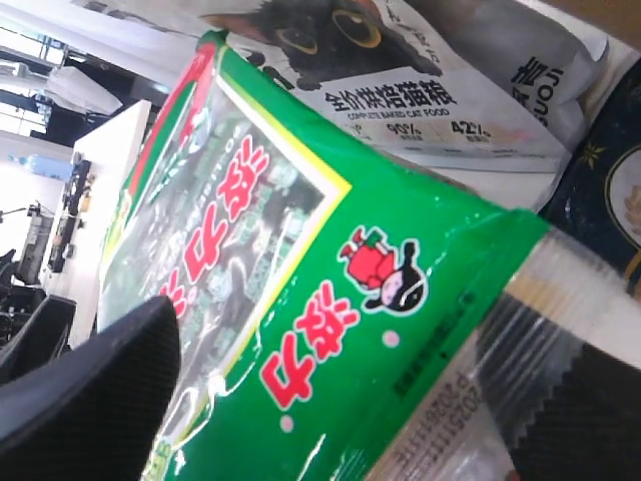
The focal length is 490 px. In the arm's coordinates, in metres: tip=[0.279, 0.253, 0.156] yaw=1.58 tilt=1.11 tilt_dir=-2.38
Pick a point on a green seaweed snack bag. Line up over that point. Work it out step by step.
Green seaweed snack bag: at (301, 261)
Spot straight below the gripper: (326, 358)
Gap right in the picture ≈ -0.001 m
Gap up in the picture ≈ 0.024 m
Picture right, in the arm's axes = (cos(yaw), sin(yaw)) = (cos(1.58), sin(1.58)) = (-0.009, 1.000)
Picture up, in the arm's axes = (-sin(yaw), cos(yaw)) = (-1.000, -0.009)
Move = gap right × picture right + gap up × picture up = -0.001 × (-0.009, 1.000) + 0.024 × (-1.000, -0.009) = (-0.024, -0.001) m
Goal = tip + move = (0.279, 0.253) + (-0.024, -0.001) = (0.255, 0.252) m
Distance to move = √((-0.024)² + (-0.001)²) = 0.024 m
Lined up before moving (within 0.02 m)? 0.024 ≥ 0.02, so no
